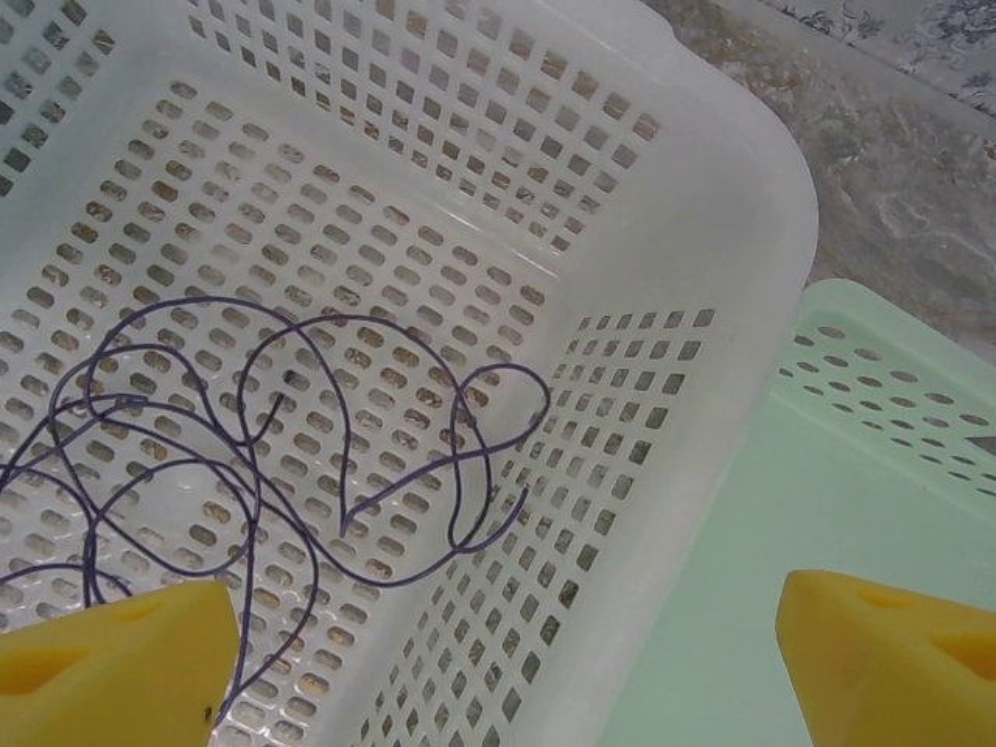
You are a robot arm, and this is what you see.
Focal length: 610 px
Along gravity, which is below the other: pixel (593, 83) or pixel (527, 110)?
pixel (527, 110)
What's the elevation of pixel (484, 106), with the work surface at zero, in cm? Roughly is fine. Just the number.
6
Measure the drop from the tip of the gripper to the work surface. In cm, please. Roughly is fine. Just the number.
15
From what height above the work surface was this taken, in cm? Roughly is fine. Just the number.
24
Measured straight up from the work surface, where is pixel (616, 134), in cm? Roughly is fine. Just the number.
8
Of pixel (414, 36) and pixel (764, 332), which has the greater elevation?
pixel (764, 332)
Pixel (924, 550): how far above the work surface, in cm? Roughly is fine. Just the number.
0
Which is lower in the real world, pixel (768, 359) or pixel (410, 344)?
pixel (410, 344)
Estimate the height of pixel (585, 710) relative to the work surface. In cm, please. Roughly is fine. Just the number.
10
